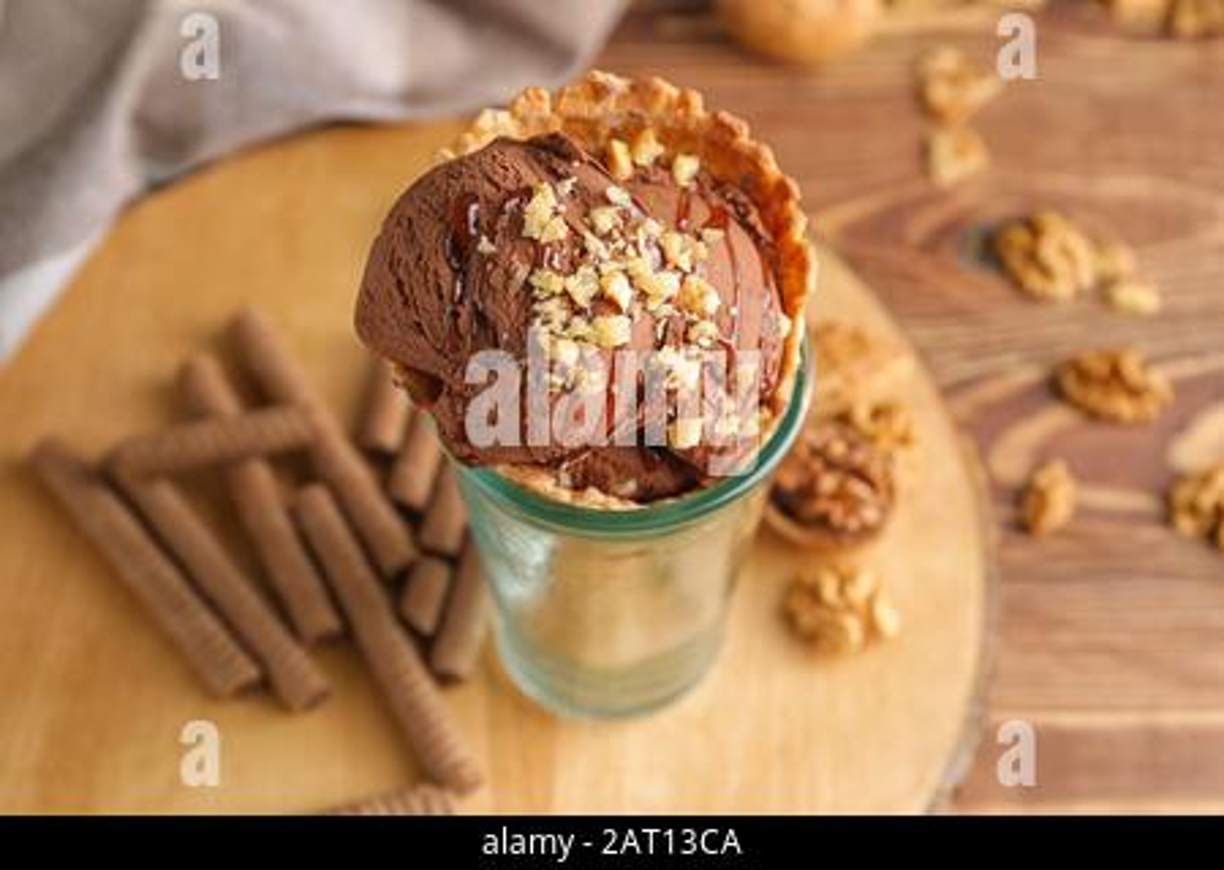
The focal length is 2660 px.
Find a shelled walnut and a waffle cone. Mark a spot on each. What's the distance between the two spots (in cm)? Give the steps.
Shelled walnut: at (833, 488), depth ≈ 59.3 cm
Waffle cone: at (689, 137), depth ≈ 49.9 cm
Offset across the image ≈ 7.6 cm
Depth offset = 59.3 − 49.9 = 9.4 cm
Distance = √(offset across the image² + depth offset²) = √(7.6² + 9.4²) = 12.1 cm
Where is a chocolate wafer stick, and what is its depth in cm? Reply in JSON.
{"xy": [387, 645], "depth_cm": 57.0}
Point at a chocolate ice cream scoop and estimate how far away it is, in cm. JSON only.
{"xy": [575, 297], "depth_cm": 46.3}
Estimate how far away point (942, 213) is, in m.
0.674
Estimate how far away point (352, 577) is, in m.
0.580
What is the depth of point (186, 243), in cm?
63.6
